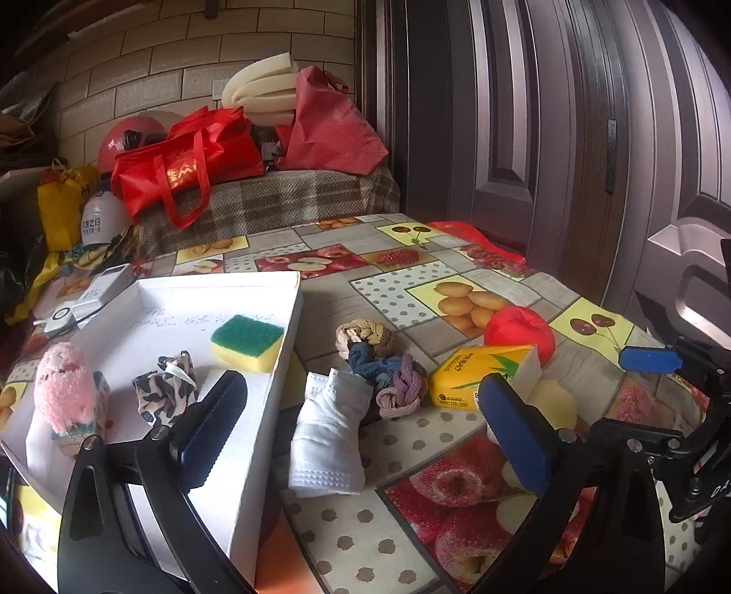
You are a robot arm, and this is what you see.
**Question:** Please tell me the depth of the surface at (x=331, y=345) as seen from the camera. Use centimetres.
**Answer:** Roughly 26.4 centimetres.

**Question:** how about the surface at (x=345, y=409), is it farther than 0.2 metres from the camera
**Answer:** No

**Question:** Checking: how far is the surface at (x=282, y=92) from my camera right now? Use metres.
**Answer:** Roughly 0.612 metres from the viewpoint.

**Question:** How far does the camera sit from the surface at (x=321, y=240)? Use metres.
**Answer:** 0.546 metres from the camera.

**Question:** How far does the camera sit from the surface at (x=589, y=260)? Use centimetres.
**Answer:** Roughly 40.8 centimetres from the viewpoint.

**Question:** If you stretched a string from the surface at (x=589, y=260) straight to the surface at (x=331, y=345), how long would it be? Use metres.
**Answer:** ~0.503 metres

